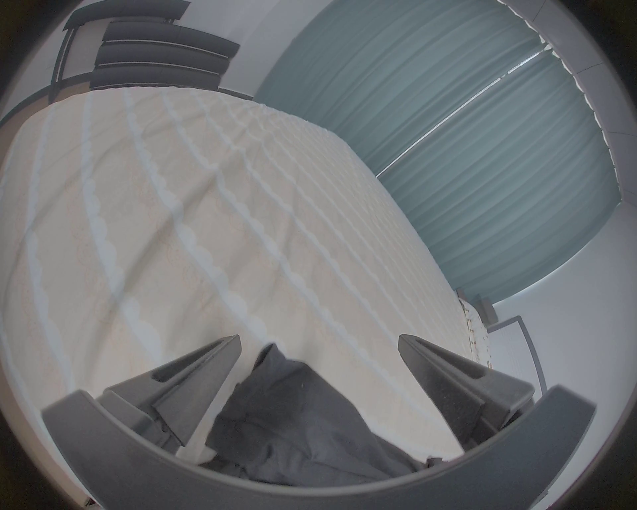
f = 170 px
**Question:** The point at [391, 108] — depth?
A: 2.25 metres B: 1.09 metres C: 0.52 metres D: 0.25 metres
**Answer:** B

**Question:** The point at [459, 340] — depth?
A: 1.29 metres B: 0.62 metres
**Answer:** B

**Question:** The point at [425, 248] — depth?
A: 9.78 metres B: 2.12 metres C: 4.56 metres D: 0.99 metres
**Answer:** D

**Question:** The point at [455, 126] — depth?
A: 0.93 metres B: 2.04 metres C: 1.37 metres D: 0.62 metres
**Answer:** A

